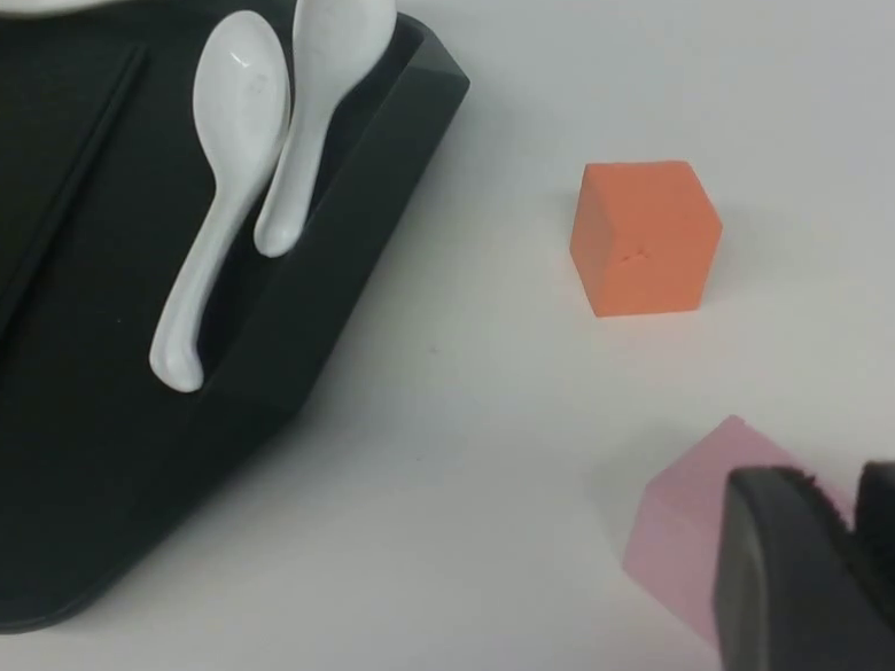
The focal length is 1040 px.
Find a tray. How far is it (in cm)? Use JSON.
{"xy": [64, 458], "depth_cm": 26.8}
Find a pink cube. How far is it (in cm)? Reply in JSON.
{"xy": [677, 524], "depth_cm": 23.5}
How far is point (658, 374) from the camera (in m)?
0.304
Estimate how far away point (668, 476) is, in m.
0.243
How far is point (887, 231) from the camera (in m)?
0.354
